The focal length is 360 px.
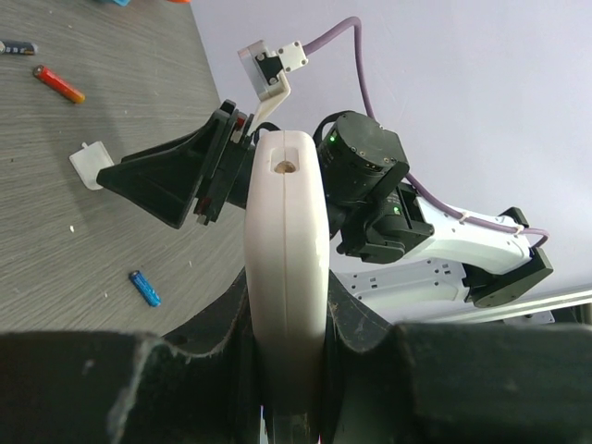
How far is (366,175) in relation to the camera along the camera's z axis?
10.74 inches

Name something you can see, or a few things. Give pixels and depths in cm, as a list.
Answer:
- remote control (288, 240): 7.1 cm

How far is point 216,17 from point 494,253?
2.265 feet

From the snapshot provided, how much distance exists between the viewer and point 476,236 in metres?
0.401

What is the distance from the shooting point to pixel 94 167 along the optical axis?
327 millimetres

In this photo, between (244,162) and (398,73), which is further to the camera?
(398,73)

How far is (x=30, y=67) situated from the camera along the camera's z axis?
0.286 meters

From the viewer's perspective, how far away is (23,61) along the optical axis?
11.04 inches

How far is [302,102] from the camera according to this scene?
0.768 m

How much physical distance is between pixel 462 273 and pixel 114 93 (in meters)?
0.486

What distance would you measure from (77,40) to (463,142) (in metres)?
0.690

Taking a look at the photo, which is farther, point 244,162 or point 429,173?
point 429,173

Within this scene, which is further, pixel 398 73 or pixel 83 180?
pixel 398 73

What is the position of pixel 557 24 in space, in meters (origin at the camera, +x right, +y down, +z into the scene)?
(0.494, -0.378, 0.681)

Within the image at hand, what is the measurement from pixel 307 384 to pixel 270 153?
5.6 cm

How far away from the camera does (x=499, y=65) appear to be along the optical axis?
709 mm

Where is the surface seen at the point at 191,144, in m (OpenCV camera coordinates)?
(-0.080, -0.060, 0.275)

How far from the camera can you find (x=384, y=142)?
28.0cm
